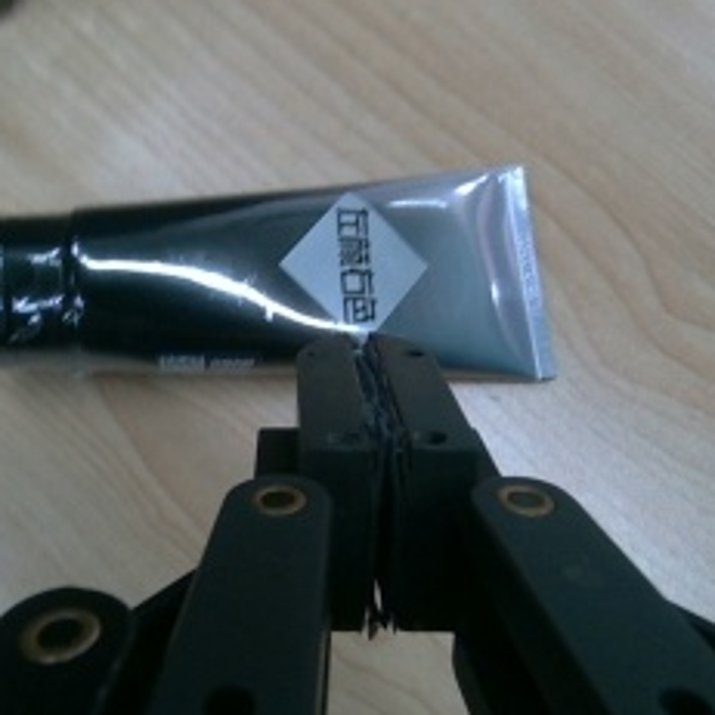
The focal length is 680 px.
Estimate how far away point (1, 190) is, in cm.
19.4
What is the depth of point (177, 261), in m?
0.16
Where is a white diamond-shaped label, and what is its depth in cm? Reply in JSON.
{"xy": [351, 264], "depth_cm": 16.7}
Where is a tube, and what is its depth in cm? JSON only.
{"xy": [199, 283], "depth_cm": 15.9}
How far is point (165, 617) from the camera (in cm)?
6.2
